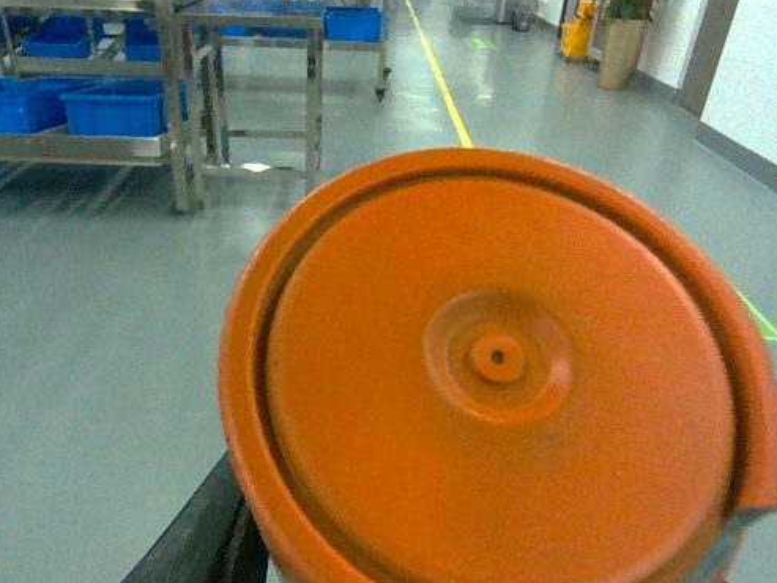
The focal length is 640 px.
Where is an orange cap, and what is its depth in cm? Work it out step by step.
Location: (503, 410)
Endpoints: (233, 457), (753, 327)
Size in the image = √((753 − 233)² + (457 − 327)²) = 536 px
Real size ≈ 5.6 cm
Depth = focal length × real size / size in the image = 640 × 5.6 / 536 = 6.7 cm
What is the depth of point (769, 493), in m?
0.06
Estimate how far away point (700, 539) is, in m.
0.06
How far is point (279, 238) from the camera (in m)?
0.07
